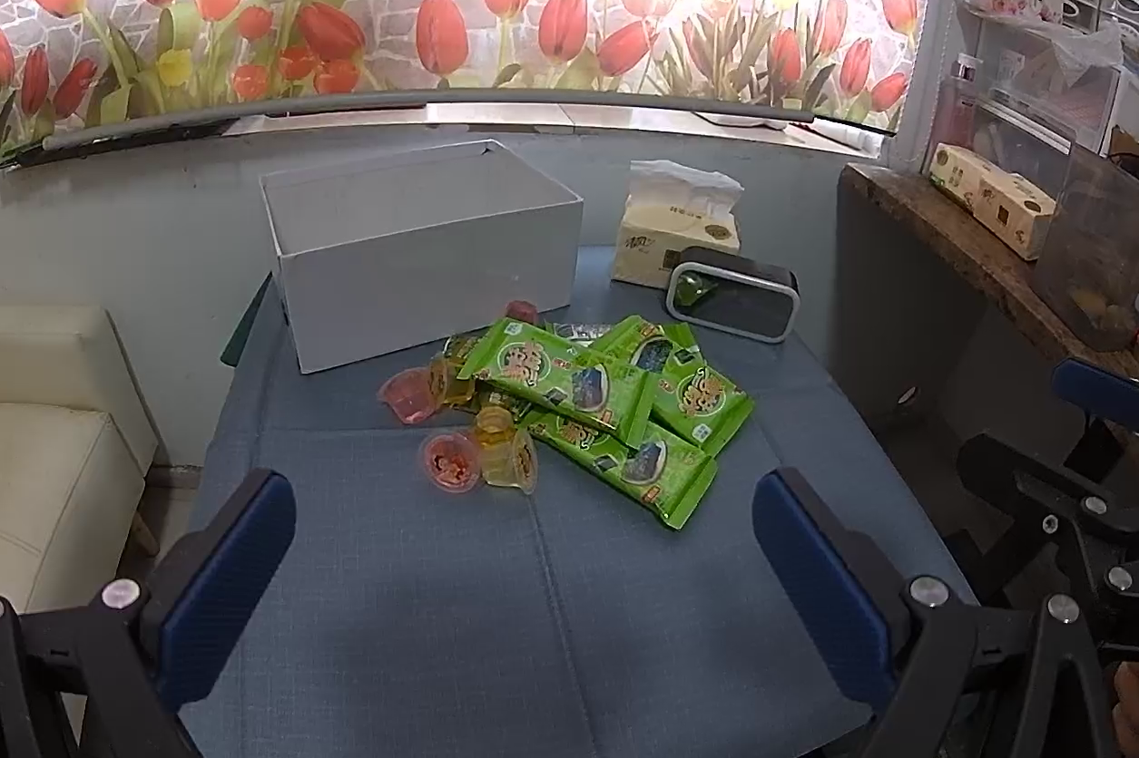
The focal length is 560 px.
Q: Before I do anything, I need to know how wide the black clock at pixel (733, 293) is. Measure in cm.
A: Approximately 8.2 cm
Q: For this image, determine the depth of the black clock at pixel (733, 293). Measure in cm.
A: Approximately 54.6 cm
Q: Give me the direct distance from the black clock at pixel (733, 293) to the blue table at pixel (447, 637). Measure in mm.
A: Approximately 421 mm
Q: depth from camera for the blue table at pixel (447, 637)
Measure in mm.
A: Approximately 291 mm
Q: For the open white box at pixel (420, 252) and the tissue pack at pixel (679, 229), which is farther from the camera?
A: The tissue pack
